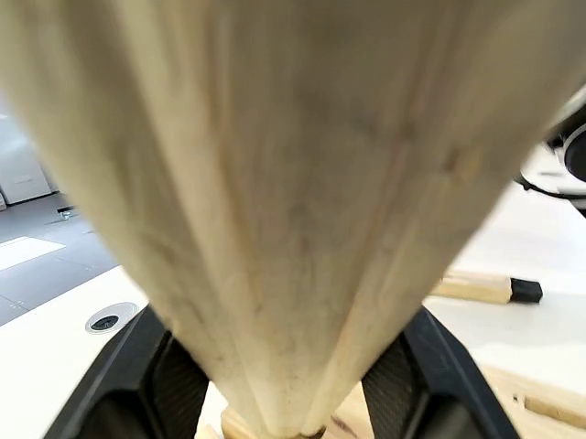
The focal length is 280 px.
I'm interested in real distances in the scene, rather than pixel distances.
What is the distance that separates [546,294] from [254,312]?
15.59 inches

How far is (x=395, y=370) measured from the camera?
6.4 centimetres

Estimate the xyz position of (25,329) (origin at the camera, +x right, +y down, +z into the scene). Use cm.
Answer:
(-31.3, 10.5, 32.2)

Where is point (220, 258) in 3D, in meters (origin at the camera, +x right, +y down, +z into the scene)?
(-0.013, 0.003, 0.050)

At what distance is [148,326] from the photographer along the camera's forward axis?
0.065m

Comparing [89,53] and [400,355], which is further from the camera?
[400,355]

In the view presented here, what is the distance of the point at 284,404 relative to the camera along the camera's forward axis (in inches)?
2.83

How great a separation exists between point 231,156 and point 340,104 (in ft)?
0.057

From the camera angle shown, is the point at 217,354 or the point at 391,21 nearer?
the point at 391,21

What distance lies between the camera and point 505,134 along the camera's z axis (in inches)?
1.57

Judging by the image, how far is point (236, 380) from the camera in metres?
0.067

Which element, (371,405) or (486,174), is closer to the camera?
(486,174)

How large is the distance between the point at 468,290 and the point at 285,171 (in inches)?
13.35

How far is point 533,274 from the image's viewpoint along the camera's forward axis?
1.148 feet

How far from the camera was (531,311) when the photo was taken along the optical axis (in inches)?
11.48

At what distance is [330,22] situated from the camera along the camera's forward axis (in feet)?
0.110

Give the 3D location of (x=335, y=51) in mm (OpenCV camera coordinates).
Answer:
(5, -24, 35)

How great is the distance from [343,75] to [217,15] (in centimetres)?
1.7

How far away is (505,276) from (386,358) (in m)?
0.325

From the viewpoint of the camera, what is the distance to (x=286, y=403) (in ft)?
0.234
